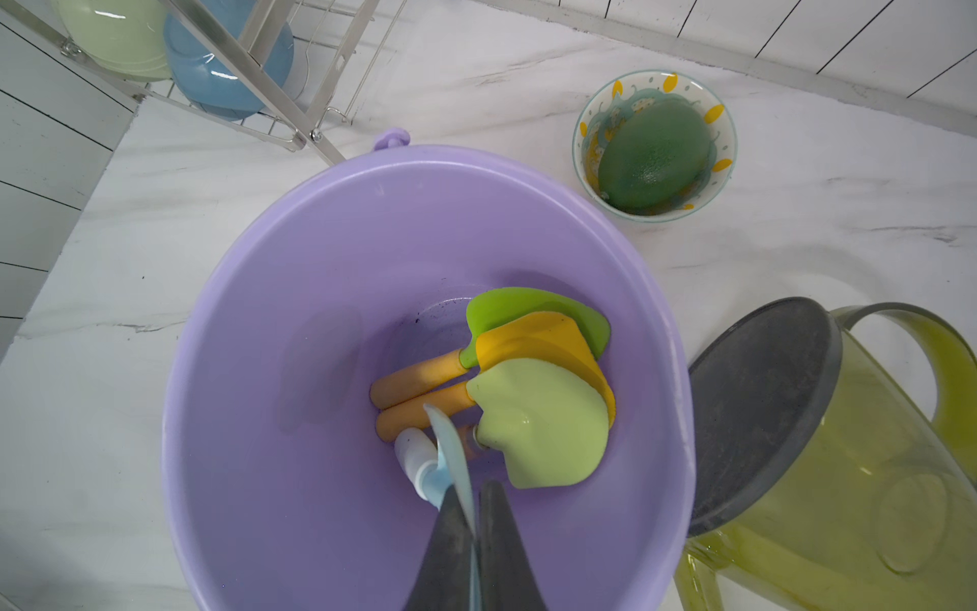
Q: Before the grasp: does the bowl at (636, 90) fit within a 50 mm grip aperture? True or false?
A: false
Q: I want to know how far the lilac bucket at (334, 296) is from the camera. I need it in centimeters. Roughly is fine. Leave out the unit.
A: 21
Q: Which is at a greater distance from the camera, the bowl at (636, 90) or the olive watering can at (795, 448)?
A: bowl
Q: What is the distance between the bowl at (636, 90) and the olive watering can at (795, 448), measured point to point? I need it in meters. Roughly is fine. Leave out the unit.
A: 0.26
